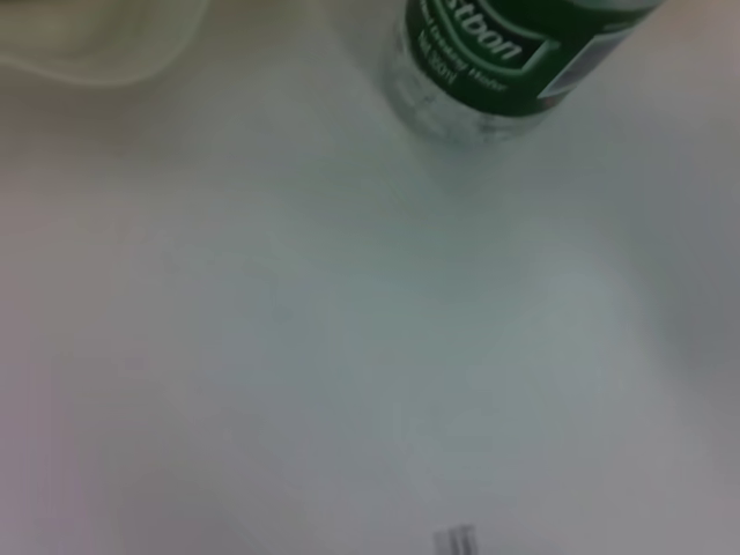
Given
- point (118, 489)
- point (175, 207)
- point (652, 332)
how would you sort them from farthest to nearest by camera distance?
point (652, 332)
point (175, 207)
point (118, 489)

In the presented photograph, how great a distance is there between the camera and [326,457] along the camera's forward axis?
8.02 inches

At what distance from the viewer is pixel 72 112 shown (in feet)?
0.694

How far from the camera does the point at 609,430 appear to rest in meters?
0.226

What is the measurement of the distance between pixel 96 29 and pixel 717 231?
219mm

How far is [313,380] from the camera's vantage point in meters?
0.208

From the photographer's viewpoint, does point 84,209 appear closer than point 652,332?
Yes

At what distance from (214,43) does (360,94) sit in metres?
0.049

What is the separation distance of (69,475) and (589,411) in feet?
0.508

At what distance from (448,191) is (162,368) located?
0.107 m

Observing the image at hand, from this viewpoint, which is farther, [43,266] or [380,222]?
[380,222]

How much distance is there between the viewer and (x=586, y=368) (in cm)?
23.0

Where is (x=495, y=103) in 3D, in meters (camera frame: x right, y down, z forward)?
(0.038, -0.051, 0.203)

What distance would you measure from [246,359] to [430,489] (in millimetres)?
66

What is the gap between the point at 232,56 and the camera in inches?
8.98

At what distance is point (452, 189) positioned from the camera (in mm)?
235

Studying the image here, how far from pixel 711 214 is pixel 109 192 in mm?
207

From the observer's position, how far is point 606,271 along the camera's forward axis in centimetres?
24.1

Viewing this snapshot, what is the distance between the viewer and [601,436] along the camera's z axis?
8.87 inches

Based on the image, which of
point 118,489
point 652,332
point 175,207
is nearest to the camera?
point 118,489

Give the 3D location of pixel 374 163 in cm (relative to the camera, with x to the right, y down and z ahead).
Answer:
(0.4, -3.9, 23.1)

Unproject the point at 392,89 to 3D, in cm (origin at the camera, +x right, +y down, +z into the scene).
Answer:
(1.0, -6.4, 23.4)

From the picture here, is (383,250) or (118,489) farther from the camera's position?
(383,250)
